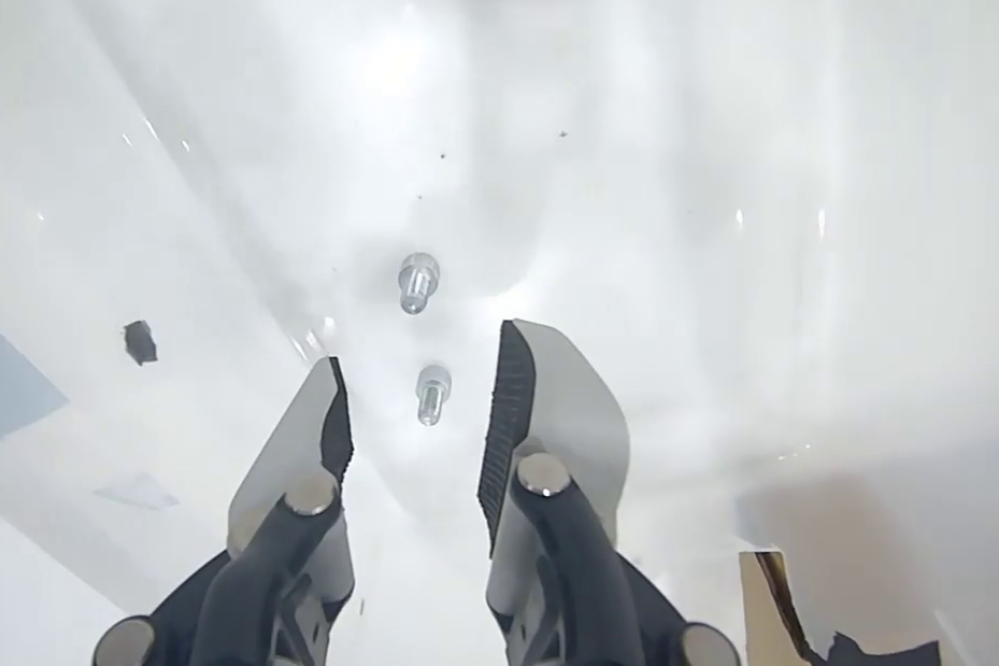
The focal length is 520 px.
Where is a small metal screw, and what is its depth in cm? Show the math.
Pixel: (420, 275)
Opposite edges: (418, 253), (418, 313)
Apparent size = 313 - 253 = 60 px
Physical size ≈ 2.0 cm
Depth = focal length * physical size / apparent size = 520 * 2.0 / 60 = 17.3 cm
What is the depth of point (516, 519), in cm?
8.4
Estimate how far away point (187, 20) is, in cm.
13.4
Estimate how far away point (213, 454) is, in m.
0.23
